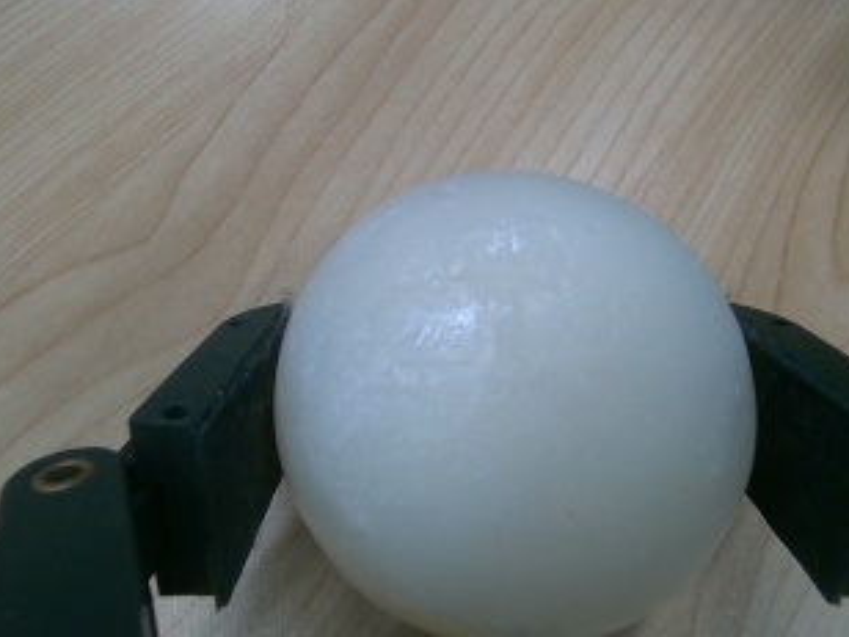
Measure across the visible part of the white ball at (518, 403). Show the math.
Actual span: about 6.0 cm
Edge pixels: (277, 403), (753, 403)
Span in pixels = 753 - 277 = 476 px
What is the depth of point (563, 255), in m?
0.073
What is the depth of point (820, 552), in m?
0.072
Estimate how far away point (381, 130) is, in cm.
13.3
